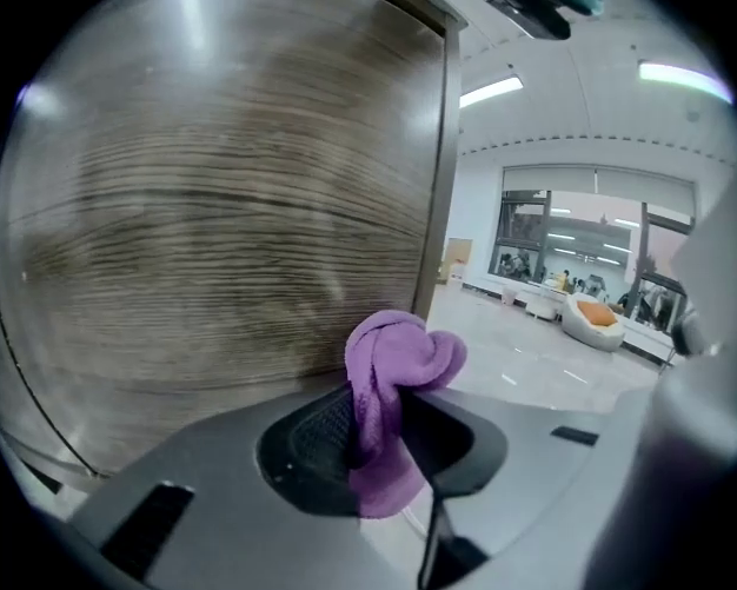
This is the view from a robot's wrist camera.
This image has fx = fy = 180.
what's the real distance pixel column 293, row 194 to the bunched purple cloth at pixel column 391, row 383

104 millimeters

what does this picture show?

a gripper holds a bunched purple cloth next to a wood-grain panel, with a bright white room, big windows and a pale round chair with an orange cushion in the background.

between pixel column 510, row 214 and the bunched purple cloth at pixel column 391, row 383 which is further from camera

pixel column 510, row 214

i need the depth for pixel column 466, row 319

1456 millimeters

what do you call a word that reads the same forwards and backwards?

it's called a palindrome, like "level".

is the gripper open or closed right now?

it's closed on something soft, with the fabric pinched between its jaws.

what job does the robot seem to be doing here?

it looks like it's wiping down a wood-grain surface with a cloth.

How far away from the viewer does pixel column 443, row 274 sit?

3569 millimeters

